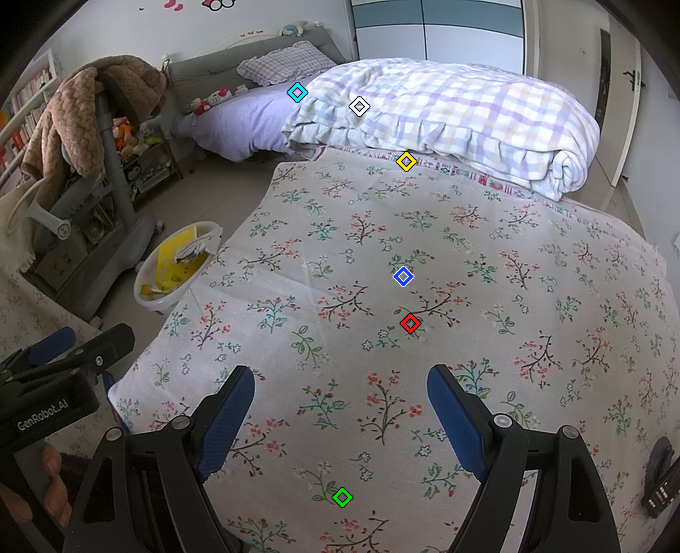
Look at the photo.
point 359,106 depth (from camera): 44.3 cm
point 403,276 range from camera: 27.0 cm
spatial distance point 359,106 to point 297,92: 37.6 cm
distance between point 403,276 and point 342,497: 21.6 cm
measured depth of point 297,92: 64.5 cm
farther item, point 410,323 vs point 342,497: point 410,323
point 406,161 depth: 41.1 cm
